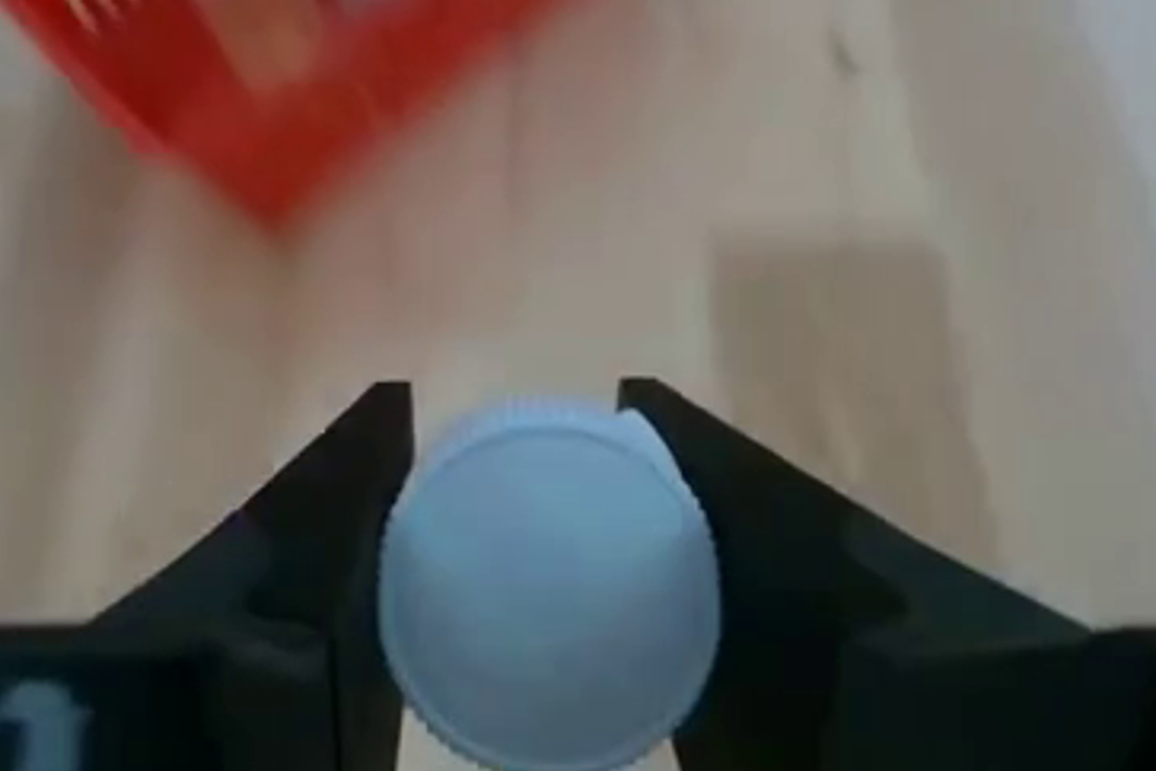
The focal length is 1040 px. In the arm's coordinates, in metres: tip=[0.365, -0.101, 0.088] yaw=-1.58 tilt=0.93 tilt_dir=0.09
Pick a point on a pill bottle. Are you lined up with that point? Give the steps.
Pill bottle: pixel (546, 587)
Where the gripper would land, going straight down: (557, 641)
Offset right in the image ≈ 0.001 m
Offset up in the image ≈ -0.022 m (measured parallel to the ground, though from here the point appears above the landing spot)
Image right, in the arm's axes = (cos(yaw), sin(yaw)) = (cos(-1.58), sin(-1.58)) = (-0.009, -1.000)
Image up, in the arm's axes = (-sin(yaw), cos(yaw)) = (1.000, -0.009)
Move = offset right × image right + offset up × image up = 0.001 × (-0.009, -1.000) + (-0.022) × (1.000, -0.009) = (-0.022, -0.001) m
Goal = tip + move = (0.365, -0.101) + (-0.022, -0.001) = (0.343, -0.102) m
Length of the move = √((-0.022)² + (-0.001)²) = 0.022 m
Lined up (within 0.02 m)? 0.022 ≥ 0.02, so no
